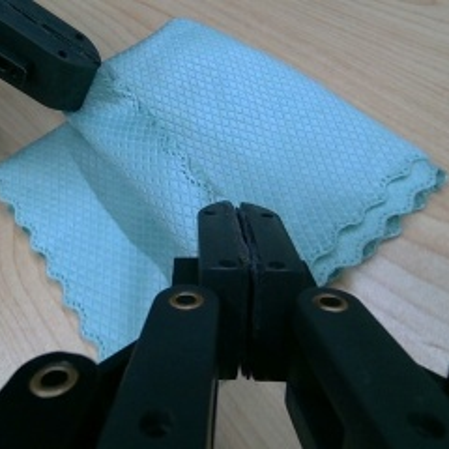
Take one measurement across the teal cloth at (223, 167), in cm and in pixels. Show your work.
Actual size ≈ 12.6 cm
Opposite edges: (50, 276), (336, 97)
Apparent size = √((336 - 50)² + (276 - 97)²) = 337 px
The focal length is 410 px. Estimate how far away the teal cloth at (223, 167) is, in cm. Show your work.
Depth = focal length · actual size / apparent size = 410 · 12.6 / 337 = 15.3 cm
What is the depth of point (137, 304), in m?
0.122
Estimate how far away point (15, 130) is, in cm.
19.3
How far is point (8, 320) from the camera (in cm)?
13.7
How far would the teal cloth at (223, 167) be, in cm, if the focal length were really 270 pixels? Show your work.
Depth = focal length · actual size / apparent size = 270 · 12.6 / 337 = 10.1 cm
